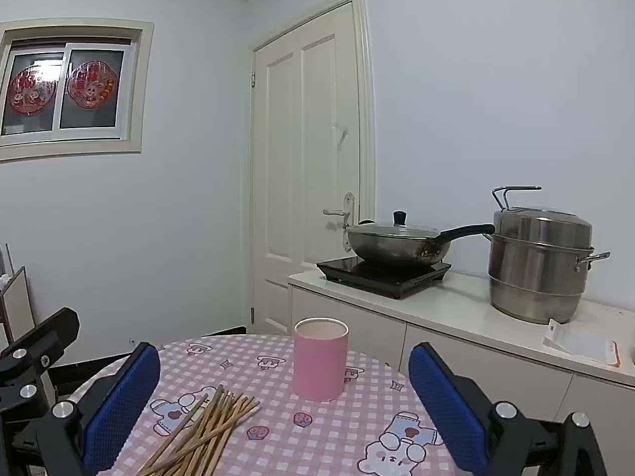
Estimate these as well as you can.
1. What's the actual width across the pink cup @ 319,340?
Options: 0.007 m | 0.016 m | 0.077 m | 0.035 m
0.077 m
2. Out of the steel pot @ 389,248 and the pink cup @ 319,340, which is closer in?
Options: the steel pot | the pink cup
the pink cup
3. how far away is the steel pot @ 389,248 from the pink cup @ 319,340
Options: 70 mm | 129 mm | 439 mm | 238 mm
439 mm
